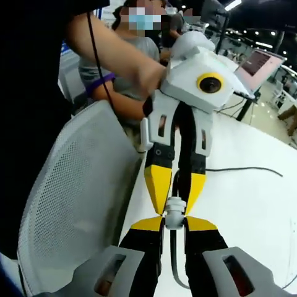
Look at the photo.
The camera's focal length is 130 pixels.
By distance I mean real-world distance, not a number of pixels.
**Question:** What's the length of the vector from pixel x=228, y=159 to pixel x=270, y=114?
**Answer:** 3.499 meters

**Question:** What's the length of the vector from pixel x=65, y=214 to pixel x=60, y=178?
**Answer:** 0.068 meters

**Question:** What's the length of the vector from pixel x=257, y=167 to pixel x=57, y=159?
**Answer:** 0.566 meters

**Question:** Please tell me the depth of pixel x=57, y=159 as seen from the camera.
**Answer:** 0.190 meters

**Question:** Please tell me whether pixel x=202, y=142 or pixel x=270, y=114 is farther from the camera.
**Answer:** Pixel x=270, y=114

**Question:** quick q: pixel x=228, y=159 farther from cam than pixel x=60, y=178? Write 1 for yes and 0 for no.
**Answer:** 1

